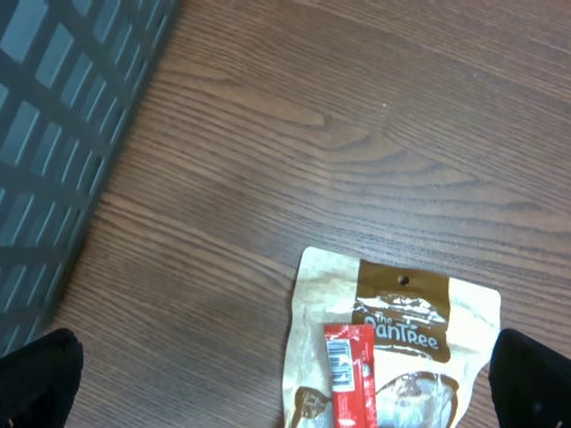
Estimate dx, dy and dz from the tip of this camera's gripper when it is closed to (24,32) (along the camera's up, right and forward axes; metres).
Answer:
(0.104, -0.099, 0.052)

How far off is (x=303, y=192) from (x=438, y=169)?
0.360 feet

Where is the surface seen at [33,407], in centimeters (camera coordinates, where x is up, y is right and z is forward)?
(-4.0, -5.2, 7.7)

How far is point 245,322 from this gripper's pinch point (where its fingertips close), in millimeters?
201

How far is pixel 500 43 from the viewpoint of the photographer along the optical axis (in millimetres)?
327

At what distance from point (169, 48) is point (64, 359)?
11.27 inches

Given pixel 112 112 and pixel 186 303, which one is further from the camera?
pixel 186 303

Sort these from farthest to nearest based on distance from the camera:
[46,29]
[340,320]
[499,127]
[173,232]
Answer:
[499,127], [173,232], [340,320], [46,29]

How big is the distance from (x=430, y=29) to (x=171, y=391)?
1.166ft

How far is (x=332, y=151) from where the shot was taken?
0.308 metres

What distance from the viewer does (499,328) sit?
0.291 m

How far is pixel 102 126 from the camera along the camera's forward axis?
0.803ft

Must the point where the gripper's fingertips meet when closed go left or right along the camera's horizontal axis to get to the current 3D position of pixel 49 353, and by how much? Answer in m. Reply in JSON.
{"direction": "left", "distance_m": 0.047}

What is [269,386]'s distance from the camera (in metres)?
0.284

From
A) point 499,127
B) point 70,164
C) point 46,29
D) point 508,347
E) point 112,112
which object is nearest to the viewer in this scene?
point 508,347

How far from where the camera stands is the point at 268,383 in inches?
11.18

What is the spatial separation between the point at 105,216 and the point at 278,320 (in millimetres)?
154

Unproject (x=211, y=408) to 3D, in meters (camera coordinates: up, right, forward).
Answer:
(-0.143, -0.055, 0.281)

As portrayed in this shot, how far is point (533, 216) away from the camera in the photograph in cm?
30.9

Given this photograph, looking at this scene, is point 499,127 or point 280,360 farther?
point 499,127

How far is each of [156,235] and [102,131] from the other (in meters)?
0.086

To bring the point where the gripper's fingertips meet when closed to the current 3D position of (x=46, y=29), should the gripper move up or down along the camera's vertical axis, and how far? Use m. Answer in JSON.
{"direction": "up", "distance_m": 0.111}

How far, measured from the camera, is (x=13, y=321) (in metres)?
0.220

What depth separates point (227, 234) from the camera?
29.6 cm

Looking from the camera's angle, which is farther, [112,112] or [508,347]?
[112,112]

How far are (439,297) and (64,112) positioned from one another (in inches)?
10.56

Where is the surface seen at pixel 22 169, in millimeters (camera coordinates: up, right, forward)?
(21, -122, 175)
